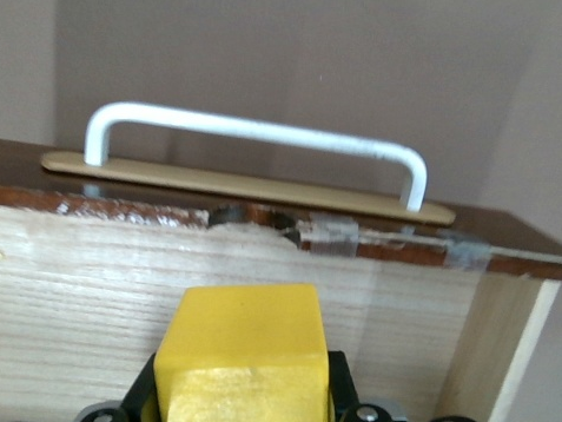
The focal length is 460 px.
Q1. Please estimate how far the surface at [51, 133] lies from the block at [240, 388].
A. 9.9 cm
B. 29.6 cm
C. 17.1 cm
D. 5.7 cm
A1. B

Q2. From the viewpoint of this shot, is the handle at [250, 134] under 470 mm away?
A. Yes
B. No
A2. A

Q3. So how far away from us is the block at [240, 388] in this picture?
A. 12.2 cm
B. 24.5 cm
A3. A

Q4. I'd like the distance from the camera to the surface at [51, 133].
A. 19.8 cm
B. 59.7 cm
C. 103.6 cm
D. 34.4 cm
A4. D

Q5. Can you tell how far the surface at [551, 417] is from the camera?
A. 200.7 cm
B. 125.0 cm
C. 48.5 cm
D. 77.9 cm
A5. C

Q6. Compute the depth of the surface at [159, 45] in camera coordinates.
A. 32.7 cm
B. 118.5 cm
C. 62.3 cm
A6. A

